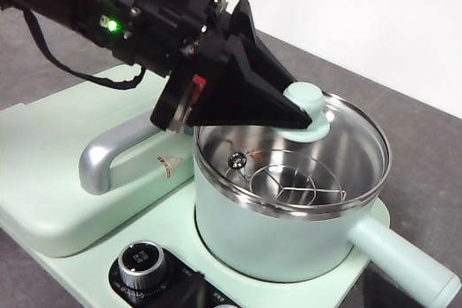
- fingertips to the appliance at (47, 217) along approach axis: 17.2cm.
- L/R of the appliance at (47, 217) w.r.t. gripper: Left.
